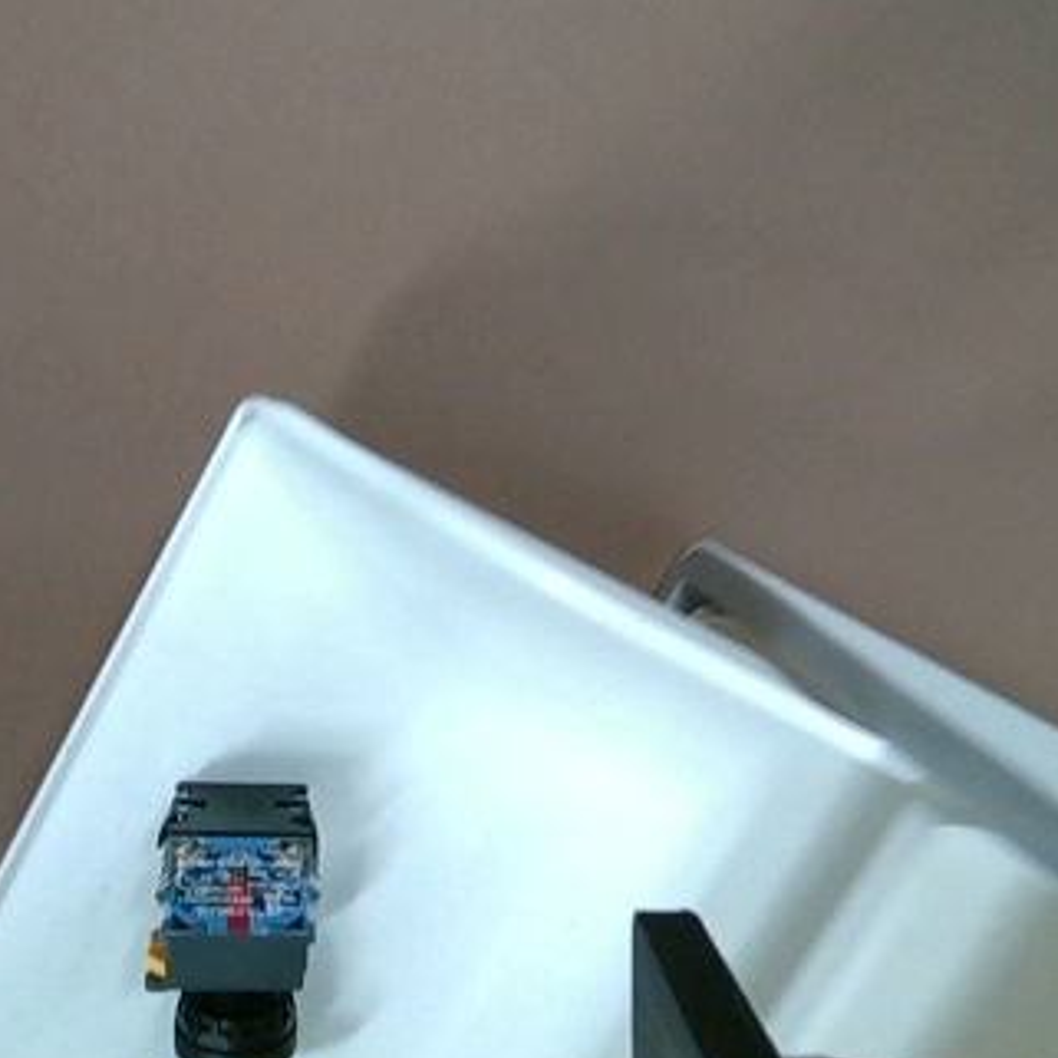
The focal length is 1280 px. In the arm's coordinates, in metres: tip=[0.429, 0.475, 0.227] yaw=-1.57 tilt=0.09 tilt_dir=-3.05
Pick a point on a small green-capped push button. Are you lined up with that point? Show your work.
Small green-capped push button: at (232, 947)
Spot straight below the gripper: (283, 601)
Offset right in the picture ≈ -0.012 m
Offset up in the picture ≈ -0.070 m
Picture right, in the arm's axes = (cos(yaw), sin(yaw)) = (cos(-1.57), sin(-1.57)) = (0.001, -1.000)
Picture up, in the arm's axes = (-sin(yaw), cos(yaw)) = (1.000, 0.001)
Move = offset right × picture right + offset up × picture up = -0.012 × (0.001, -1.000) + (-0.070) × (1.000, 0.001) = (-0.070, 0.012) m
Goal = tip + move = (0.429, 0.475) + (-0.070, 0.012) = (0.359, 0.487) m
Length of the move = √((-0.070)² + 0.012²) = 0.071 m
Lined up (within 0.02 m)? 0.071 ≥ 0.02, so no
